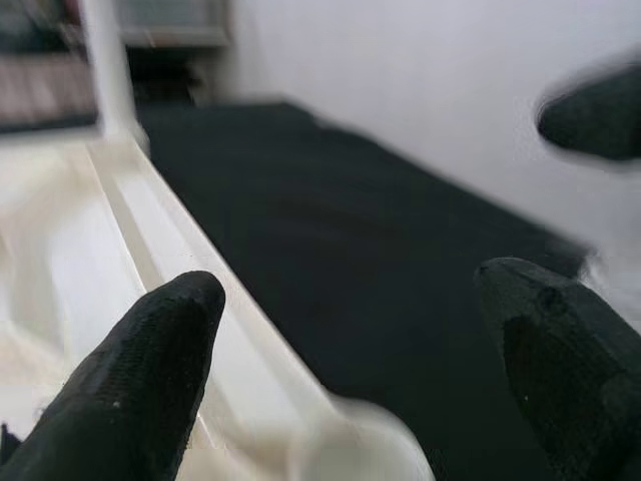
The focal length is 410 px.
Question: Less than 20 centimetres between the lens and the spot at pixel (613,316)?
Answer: Yes

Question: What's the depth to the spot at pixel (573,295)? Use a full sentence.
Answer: From the lens, the spot at pixel (573,295) is about 7.2 centimetres away.

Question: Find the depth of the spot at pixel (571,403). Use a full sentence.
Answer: Looking through the camera, the spot at pixel (571,403) is about 6.7 centimetres away.

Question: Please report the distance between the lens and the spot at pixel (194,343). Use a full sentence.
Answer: The range from the camera to the spot at pixel (194,343) is 8.3 centimetres.

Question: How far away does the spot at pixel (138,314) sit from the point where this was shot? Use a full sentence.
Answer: From the lens, the spot at pixel (138,314) is about 7.5 centimetres away.

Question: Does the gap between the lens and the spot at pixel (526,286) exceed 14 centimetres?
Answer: No

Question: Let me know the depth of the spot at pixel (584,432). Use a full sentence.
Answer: The spot at pixel (584,432) has a depth from the camera of 6.5 centimetres.

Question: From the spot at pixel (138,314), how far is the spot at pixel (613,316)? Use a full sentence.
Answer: The distance separating the spot at pixel (138,314) and the spot at pixel (613,316) is roughly 8.1 centimetres.

